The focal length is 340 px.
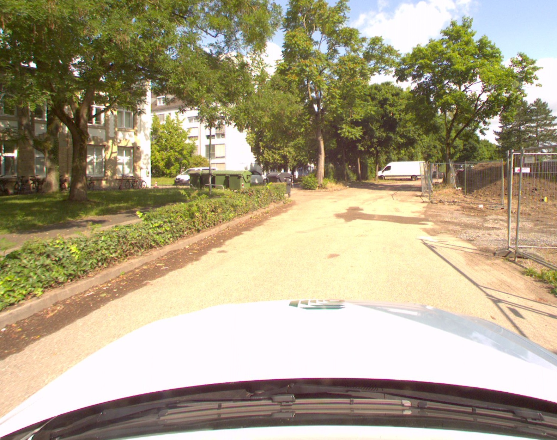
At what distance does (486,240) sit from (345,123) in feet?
57.0

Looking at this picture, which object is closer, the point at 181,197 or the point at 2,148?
the point at 181,197

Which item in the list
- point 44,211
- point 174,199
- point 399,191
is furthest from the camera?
point 399,191

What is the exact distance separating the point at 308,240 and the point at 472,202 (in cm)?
1256

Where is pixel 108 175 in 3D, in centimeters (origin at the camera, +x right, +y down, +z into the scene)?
(-1245, -338, 2654)

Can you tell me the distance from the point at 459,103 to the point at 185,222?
2007 centimetres

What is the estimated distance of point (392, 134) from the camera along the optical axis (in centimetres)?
3324

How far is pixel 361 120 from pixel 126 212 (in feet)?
58.4

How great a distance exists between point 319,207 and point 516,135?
80.0m

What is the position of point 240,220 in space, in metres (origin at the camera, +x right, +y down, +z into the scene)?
(-1.07, -0.01, 10.29)

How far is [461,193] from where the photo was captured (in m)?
20.9

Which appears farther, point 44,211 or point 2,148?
point 2,148

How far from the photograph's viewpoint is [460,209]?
13.6 metres

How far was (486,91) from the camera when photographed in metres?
18.5

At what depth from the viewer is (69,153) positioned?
24462 millimetres

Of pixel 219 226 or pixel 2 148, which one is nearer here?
pixel 219 226

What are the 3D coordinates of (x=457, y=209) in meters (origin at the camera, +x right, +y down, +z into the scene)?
(7.58, -0.39, 13.82)

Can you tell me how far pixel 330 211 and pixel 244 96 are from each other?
5.89 metres

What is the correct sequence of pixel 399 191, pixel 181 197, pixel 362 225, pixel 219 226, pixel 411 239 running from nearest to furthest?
pixel 411 239
pixel 219 226
pixel 362 225
pixel 181 197
pixel 399 191

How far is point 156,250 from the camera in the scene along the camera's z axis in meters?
6.37

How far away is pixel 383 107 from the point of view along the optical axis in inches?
1284

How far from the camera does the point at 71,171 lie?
24.7m

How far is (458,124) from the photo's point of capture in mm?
25318
